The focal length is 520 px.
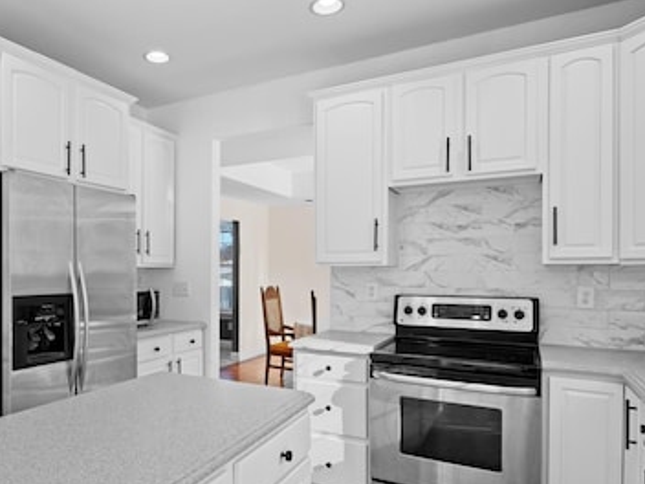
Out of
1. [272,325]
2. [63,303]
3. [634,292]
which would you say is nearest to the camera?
[63,303]

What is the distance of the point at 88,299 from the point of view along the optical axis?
262 centimetres

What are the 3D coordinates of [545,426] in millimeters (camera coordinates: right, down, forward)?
(962, 833, 2519)

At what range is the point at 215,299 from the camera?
12.9ft

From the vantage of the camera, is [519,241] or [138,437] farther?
[519,241]

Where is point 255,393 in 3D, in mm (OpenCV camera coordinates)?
(-224, 491, 1649)

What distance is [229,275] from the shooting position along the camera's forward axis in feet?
25.3

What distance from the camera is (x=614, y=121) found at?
2.72m

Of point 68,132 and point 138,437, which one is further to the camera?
point 68,132

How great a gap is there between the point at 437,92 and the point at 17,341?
2537 mm

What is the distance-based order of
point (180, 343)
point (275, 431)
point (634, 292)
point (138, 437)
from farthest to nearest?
point (180, 343) > point (634, 292) > point (275, 431) > point (138, 437)

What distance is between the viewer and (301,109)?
146 inches

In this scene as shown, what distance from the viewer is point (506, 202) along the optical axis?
10.5ft

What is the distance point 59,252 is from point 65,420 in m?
1.43

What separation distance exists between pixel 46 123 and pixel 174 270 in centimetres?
168

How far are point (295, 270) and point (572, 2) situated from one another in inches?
242

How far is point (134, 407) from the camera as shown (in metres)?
1.43

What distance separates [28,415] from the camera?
4.33 ft

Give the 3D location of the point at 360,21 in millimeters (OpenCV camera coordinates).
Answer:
(170, -1186, 2975)

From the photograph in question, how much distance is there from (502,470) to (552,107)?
5.74 feet

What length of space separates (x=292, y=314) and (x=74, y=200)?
20.4 feet

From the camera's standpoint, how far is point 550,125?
284 cm

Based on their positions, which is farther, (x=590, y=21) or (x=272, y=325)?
(x=272, y=325)
